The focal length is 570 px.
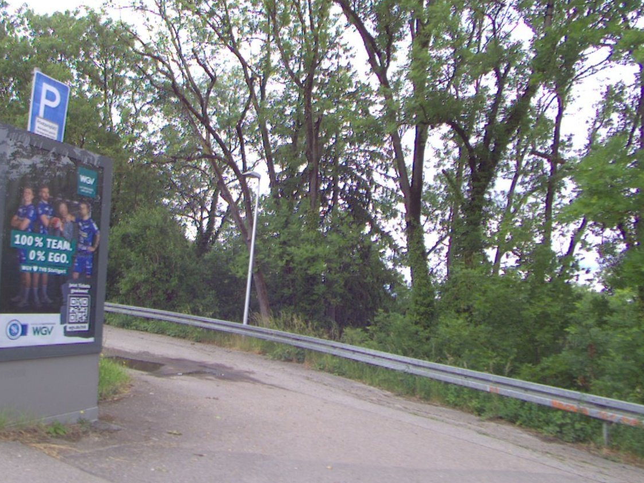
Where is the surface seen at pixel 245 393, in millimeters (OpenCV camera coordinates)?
(-1293, 2482, 9393)

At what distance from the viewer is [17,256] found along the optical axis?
4416 millimetres

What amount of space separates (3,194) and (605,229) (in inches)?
405

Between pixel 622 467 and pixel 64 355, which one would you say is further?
pixel 622 467

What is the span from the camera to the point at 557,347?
12522 mm

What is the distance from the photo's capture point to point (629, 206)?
35.5 feet

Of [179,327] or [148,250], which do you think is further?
[148,250]

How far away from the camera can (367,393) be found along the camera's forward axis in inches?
456

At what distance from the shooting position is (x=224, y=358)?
46.9 feet

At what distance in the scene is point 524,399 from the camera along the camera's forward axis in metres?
9.79

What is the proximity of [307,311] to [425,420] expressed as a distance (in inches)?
616

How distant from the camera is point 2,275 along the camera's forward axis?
168 inches

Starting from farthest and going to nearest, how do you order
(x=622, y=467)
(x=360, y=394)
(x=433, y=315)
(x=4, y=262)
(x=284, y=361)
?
(x=433, y=315), (x=284, y=361), (x=360, y=394), (x=622, y=467), (x=4, y=262)

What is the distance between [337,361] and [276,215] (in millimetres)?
11749

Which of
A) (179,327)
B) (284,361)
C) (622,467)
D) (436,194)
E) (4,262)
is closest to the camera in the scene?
(4,262)

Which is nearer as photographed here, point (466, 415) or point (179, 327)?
point (466, 415)

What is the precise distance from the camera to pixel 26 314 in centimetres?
446

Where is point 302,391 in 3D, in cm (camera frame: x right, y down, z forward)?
(-36, 264, 1023)

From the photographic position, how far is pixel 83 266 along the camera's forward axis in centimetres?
514

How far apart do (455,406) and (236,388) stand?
4252 mm

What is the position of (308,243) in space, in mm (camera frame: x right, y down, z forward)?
(-639, 99, 24526)

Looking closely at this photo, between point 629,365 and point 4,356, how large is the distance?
8.63m

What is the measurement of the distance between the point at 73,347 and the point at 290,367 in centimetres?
941
